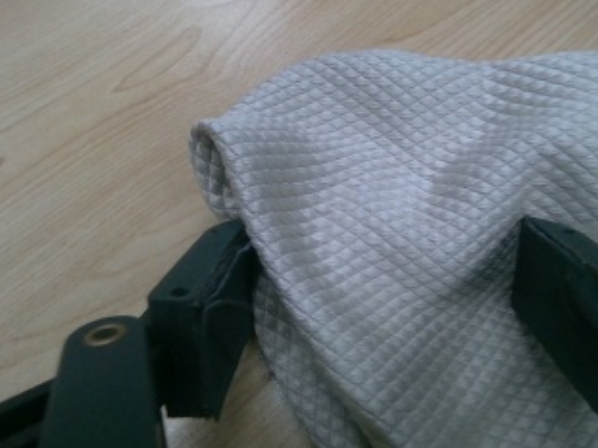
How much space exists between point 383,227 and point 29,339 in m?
0.090

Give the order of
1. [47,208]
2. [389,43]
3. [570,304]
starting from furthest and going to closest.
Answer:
[389,43] > [47,208] > [570,304]

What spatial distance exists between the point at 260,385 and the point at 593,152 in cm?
8.7

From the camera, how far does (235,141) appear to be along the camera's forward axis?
8.7cm

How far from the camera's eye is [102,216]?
0.121 meters

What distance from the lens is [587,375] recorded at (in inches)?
2.50

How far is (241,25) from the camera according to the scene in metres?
0.151

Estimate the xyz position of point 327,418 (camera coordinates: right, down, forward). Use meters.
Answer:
(0.006, 0.038, 0.081)

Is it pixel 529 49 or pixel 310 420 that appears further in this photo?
pixel 529 49

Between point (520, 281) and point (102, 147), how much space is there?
0.121 m

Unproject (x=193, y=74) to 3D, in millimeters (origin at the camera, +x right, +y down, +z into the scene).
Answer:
(-35, -50, 142)

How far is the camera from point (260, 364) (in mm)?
91

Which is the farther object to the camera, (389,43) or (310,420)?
(389,43)

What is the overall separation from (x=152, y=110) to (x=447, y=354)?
0.112 meters

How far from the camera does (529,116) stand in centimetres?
9.2

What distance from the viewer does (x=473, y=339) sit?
0.277 feet

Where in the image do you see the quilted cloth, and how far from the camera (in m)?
(472, 214), 0.088 m

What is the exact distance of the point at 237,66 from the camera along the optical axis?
14.3 cm
